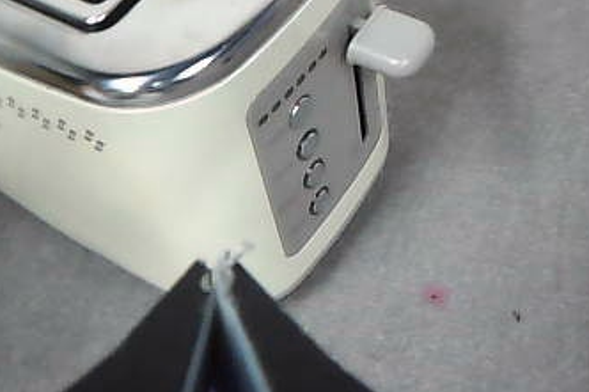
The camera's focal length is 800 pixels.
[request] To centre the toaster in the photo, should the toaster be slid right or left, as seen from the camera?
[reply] right
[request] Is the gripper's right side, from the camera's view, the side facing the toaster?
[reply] no
